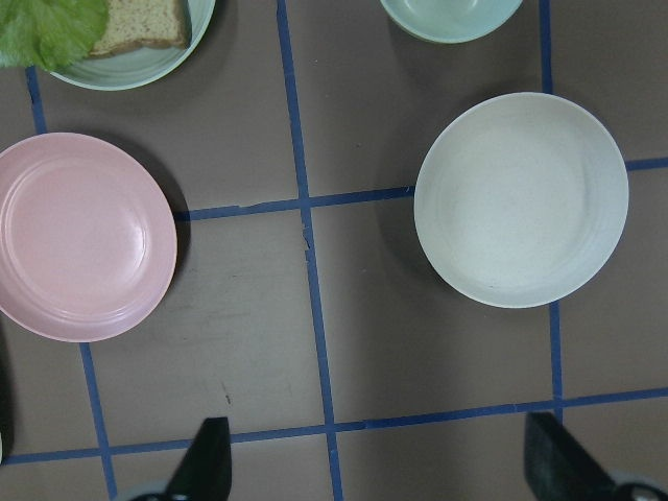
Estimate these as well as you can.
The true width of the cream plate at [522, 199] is 7.9 in.
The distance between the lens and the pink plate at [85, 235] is 18.8 in.
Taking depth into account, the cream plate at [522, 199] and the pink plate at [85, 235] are 16.9 in apart.
